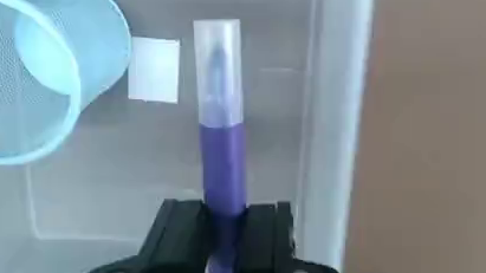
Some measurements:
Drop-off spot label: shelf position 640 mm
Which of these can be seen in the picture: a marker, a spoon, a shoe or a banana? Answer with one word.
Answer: Marker
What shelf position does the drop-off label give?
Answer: The label gives a shelf position of 640 mm.
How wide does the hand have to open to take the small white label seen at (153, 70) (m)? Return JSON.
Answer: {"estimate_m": 0.035}
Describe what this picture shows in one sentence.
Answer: A black gripper holds a purple marker with a clear cap above a pale plastic bin that has a light blue mesh cup and a small white square in it.
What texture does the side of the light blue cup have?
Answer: A fine mesh
